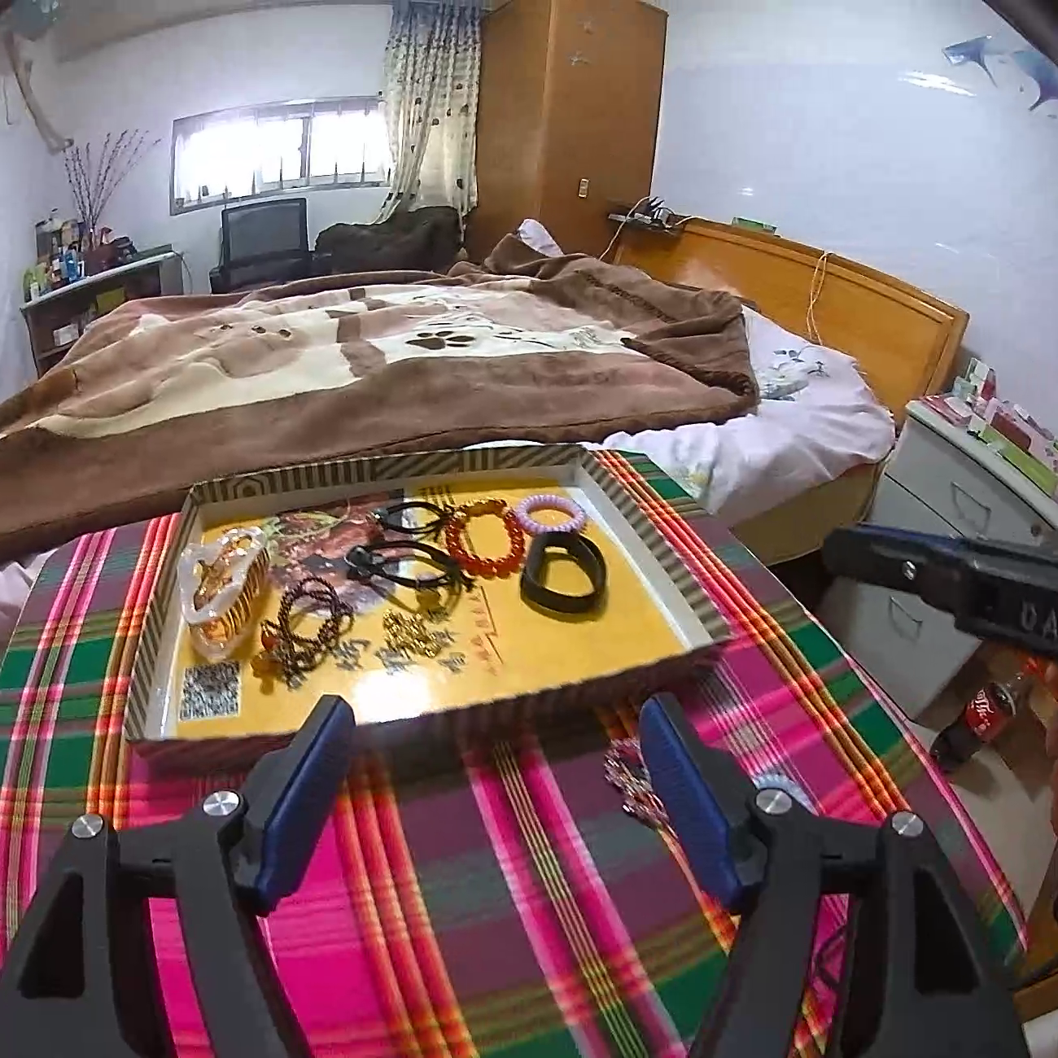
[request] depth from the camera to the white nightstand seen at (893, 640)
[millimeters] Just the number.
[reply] 847
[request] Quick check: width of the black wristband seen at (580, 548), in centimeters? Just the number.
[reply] 5.5
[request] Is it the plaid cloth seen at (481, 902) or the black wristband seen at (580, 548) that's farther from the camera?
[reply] black wristband
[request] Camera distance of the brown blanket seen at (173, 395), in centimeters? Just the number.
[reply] 61.4
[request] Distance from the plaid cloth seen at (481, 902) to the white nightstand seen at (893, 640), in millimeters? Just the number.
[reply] 1101
